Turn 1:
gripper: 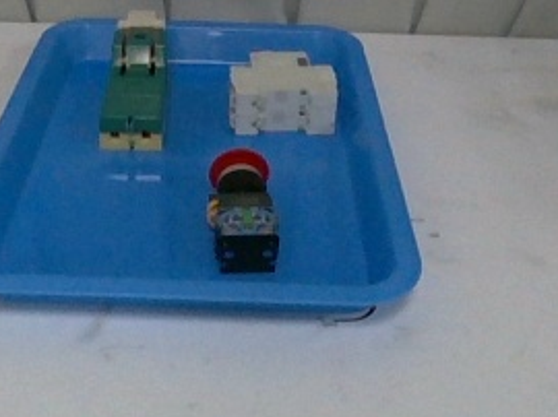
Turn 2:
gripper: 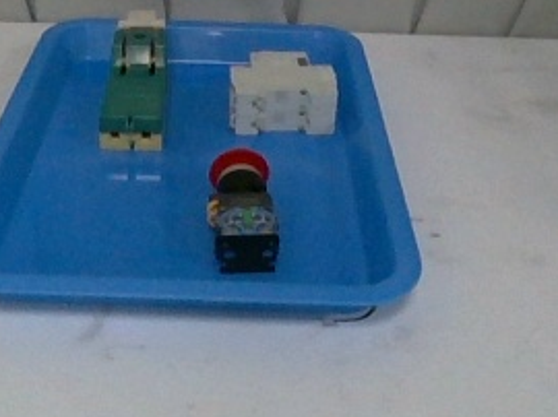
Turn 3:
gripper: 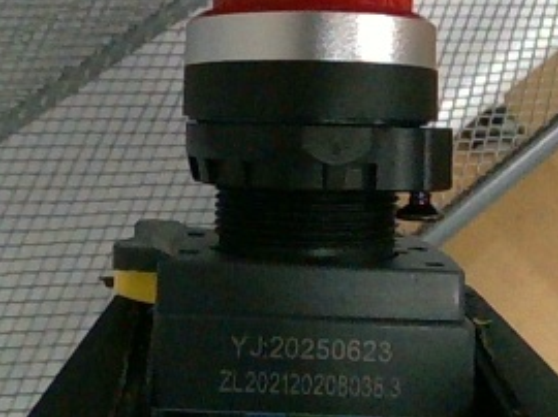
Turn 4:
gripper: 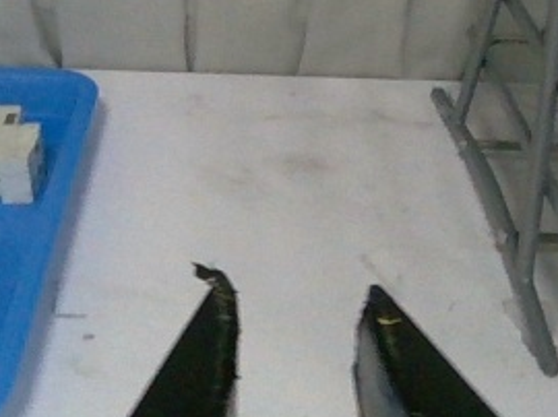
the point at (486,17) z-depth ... 0.555 m
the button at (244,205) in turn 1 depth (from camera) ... 0.485 m
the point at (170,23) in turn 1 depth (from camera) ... 0.679 m
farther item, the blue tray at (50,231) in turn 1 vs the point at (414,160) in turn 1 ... the point at (414,160) in turn 1
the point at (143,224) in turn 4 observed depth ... 0.529 m
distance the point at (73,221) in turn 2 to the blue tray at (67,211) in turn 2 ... 0.013 m
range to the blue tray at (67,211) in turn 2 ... 0.526 m
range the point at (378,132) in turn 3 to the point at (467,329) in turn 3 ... 0.021 m
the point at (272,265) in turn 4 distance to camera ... 0.511 m
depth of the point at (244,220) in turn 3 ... 0.088 m
